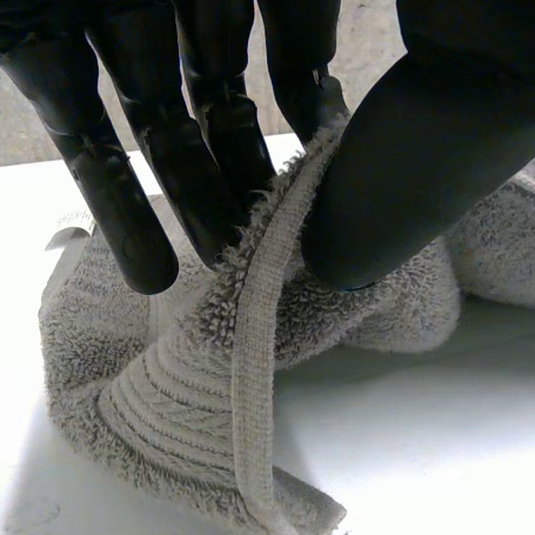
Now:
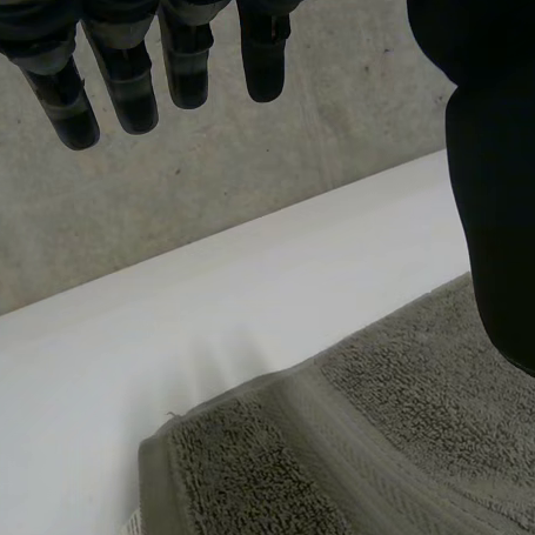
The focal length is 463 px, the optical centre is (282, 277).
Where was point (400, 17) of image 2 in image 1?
out of view
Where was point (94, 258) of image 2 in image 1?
[16, 142]
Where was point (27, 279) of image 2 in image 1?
out of view
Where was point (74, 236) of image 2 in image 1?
out of view
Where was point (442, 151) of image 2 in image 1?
hidden
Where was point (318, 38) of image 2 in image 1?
out of view
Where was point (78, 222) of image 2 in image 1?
[3, 100]
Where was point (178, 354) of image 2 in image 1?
[57, 250]
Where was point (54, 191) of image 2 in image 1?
out of view
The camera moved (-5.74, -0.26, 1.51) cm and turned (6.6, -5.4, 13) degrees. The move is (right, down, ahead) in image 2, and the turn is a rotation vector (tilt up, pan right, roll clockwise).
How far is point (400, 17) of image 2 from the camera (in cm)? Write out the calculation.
Same point in image 1: out of view, so can't triangulate
Depth: about 66.2 cm
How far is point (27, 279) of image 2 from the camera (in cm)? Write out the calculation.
Same point in image 1: out of view, so can't triangulate
Depth: about 61.6 cm
